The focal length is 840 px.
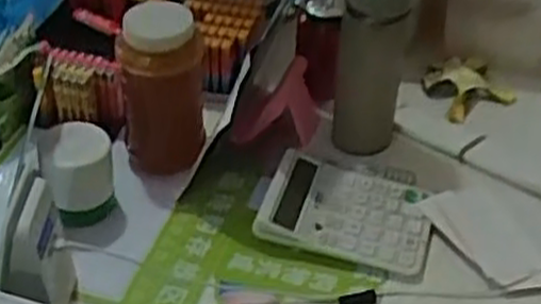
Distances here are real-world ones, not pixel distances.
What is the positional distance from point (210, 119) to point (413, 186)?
229mm

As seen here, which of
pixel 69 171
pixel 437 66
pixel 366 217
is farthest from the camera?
pixel 437 66

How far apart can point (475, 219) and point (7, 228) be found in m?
0.48

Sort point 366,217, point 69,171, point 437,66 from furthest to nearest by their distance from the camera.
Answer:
point 437,66 > point 366,217 > point 69,171

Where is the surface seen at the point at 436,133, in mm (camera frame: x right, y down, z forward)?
(184, -20, 987)

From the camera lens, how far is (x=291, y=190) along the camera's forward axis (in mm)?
890

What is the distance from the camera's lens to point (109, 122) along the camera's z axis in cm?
93.6

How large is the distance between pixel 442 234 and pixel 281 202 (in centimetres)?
16.3

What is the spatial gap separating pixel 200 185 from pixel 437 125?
0.953 feet

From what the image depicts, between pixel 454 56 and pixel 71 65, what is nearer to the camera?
pixel 71 65

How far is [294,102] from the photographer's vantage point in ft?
3.07

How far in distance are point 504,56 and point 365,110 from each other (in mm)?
228

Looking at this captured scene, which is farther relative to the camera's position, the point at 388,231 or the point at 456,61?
the point at 456,61

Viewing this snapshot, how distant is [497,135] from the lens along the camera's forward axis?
1.01 meters

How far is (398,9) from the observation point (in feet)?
2.98

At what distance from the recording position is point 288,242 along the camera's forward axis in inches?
32.36

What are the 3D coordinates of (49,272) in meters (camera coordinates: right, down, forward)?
(-0.188, 0.103, 0.702)

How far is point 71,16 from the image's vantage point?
0.93 meters

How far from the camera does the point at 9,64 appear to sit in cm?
86.9

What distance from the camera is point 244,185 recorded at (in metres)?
0.94

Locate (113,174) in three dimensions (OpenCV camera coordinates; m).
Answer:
(-0.157, 0.022, 0.836)

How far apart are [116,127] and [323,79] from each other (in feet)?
1.04

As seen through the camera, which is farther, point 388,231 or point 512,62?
point 512,62
